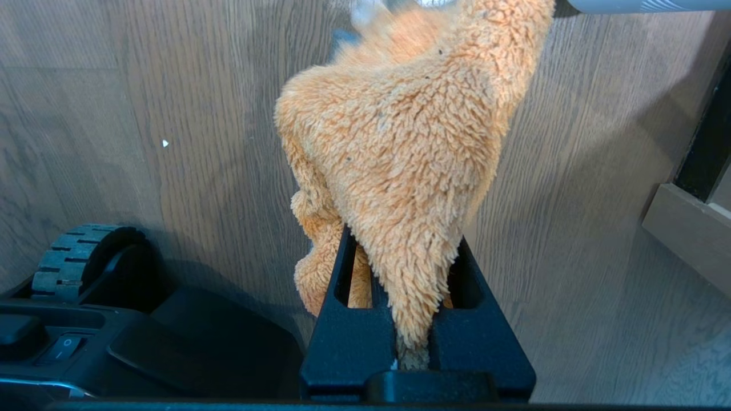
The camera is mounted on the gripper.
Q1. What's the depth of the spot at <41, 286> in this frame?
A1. 375mm.

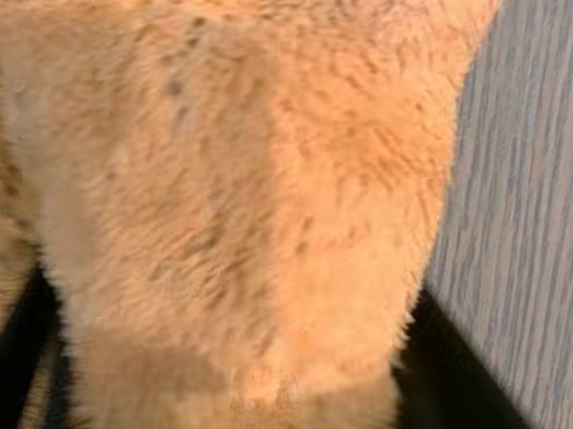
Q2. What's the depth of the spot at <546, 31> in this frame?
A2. 190mm.

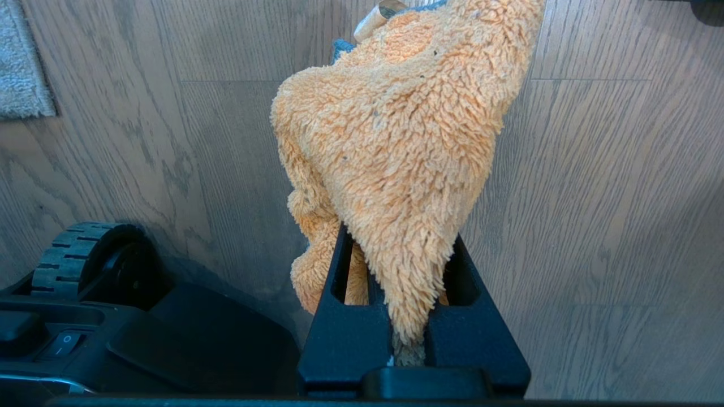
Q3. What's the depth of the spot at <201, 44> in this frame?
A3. 385mm.

